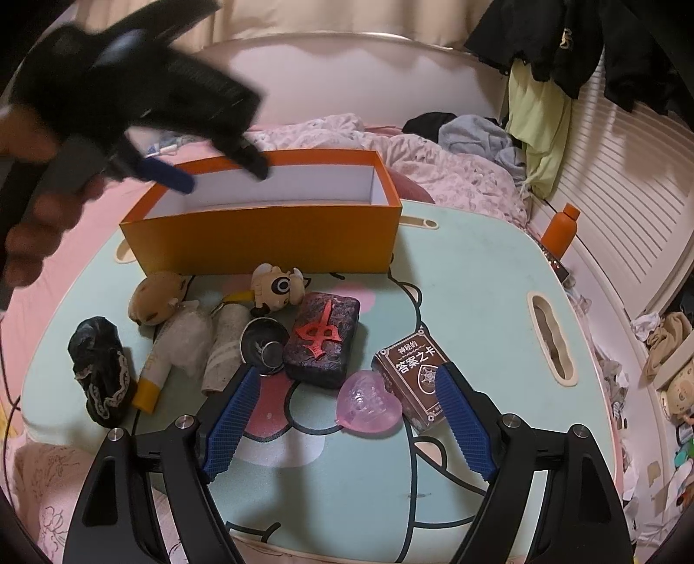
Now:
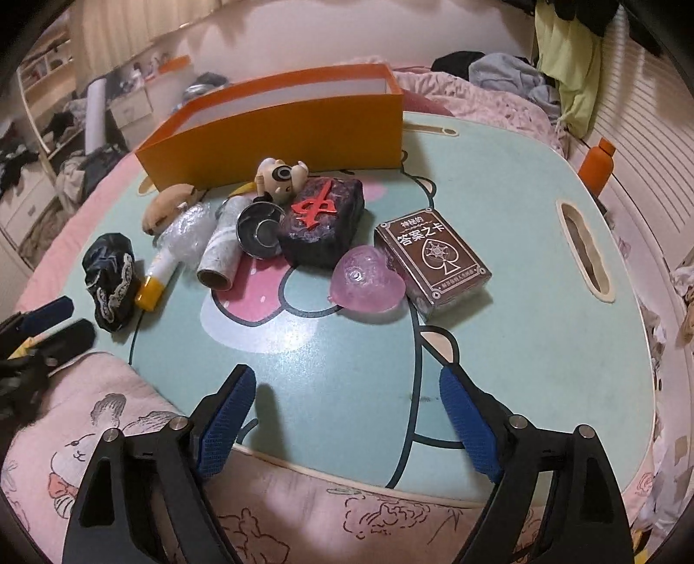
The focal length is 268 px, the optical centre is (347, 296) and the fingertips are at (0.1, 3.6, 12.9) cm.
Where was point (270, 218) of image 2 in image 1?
[274, 339]
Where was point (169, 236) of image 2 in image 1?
[166, 342]
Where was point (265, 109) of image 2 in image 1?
[261, 208]
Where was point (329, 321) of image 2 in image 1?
[335, 438]
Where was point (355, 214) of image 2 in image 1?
[354, 335]
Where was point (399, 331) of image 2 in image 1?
[396, 444]
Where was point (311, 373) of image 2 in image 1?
[321, 484]
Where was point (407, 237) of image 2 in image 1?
[404, 364]
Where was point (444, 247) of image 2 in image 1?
[436, 371]
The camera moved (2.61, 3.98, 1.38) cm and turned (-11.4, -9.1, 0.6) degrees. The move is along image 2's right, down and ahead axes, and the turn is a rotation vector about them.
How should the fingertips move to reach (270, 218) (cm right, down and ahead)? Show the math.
Match in image 1: (274, 339)
Lens distortion: too large to triangulate
Depth by eye ≈ 15.4 cm
Right of the camera ≈ -4.7 cm
Down from the camera ≈ -4.7 cm
From the fingertips = (right, down, depth) − fingertips = (-4.7, -4.7, 15.4) − (0.1, 3.6, 12.9) = (-4.8, -8.3, 2.5) cm
If I closed now, would that point be between the fingertips? no
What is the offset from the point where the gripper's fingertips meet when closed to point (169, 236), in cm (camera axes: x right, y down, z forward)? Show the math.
Match in image 1: (166, 342)
Lens distortion: too large to triangulate
Depth by eye ≈ 14.1 cm
Right of the camera ≈ -11.4 cm
Down from the camera ≈ -3.9 cm
From the fingertips = (right, down, depth) − fingertips = (-11.4, -3.9, 14.1) − (0.1, 3.6, 12.9) = (-11.5, -7.5, 1.2) cm
If I closed now, would that point be between the fingertips? no
